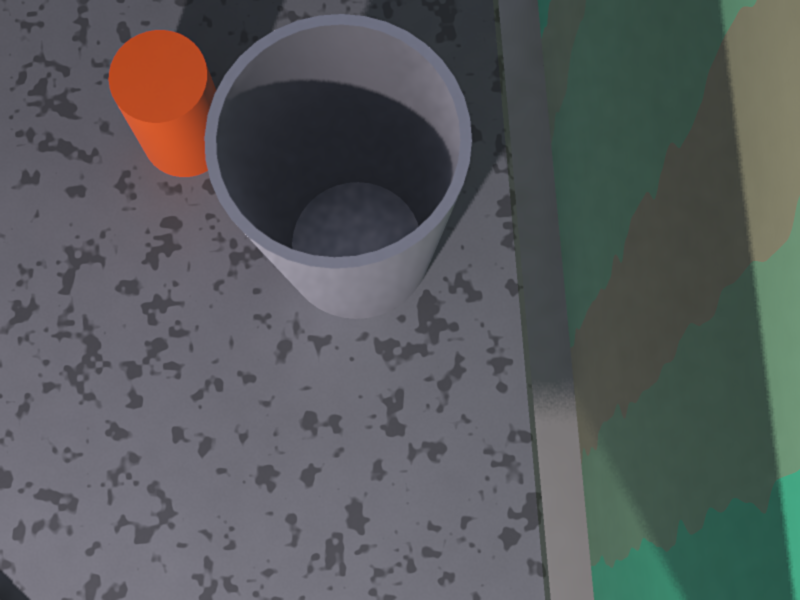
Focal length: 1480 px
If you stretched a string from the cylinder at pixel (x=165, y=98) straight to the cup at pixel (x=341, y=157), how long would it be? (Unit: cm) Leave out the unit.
6.0
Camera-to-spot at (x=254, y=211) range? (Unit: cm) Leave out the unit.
43.0
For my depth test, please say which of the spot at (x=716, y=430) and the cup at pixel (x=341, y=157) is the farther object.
spot at (x=716, y=430)
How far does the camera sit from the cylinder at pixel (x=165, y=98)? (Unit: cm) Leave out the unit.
45.1
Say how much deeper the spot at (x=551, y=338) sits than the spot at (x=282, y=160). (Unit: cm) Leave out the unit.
95.9
